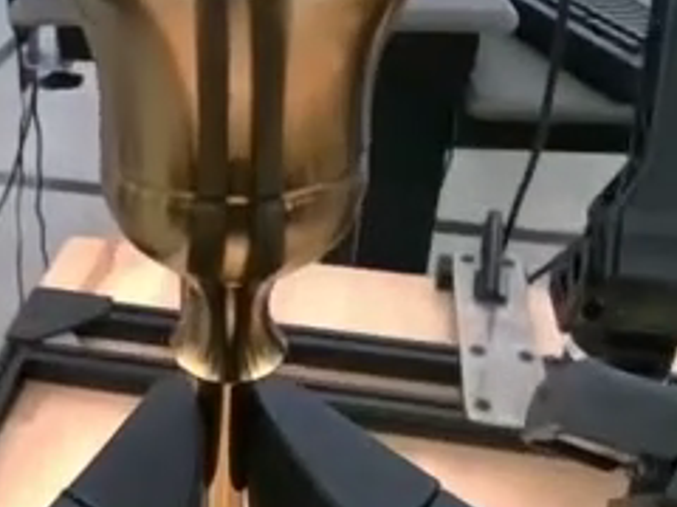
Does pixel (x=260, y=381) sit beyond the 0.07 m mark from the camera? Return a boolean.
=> true
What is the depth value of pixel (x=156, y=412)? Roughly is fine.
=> The depth is 0.09 m.
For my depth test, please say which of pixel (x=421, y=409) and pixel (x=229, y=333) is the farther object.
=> Pixel (x=421, y=409) is further away.
